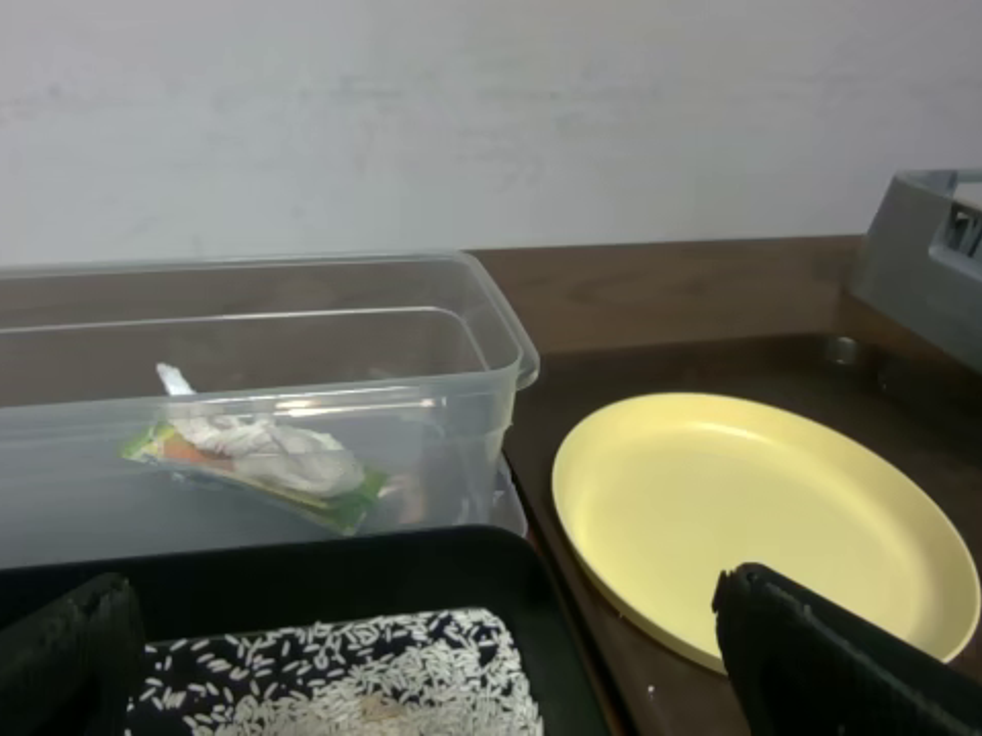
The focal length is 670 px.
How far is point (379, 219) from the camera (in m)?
0.594
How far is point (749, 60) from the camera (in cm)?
58.2
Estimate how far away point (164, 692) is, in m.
0.247
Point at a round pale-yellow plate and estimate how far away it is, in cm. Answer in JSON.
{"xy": [708, 483], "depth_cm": 35.2}
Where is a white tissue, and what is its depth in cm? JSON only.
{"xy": [293, 458], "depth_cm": 25.8}
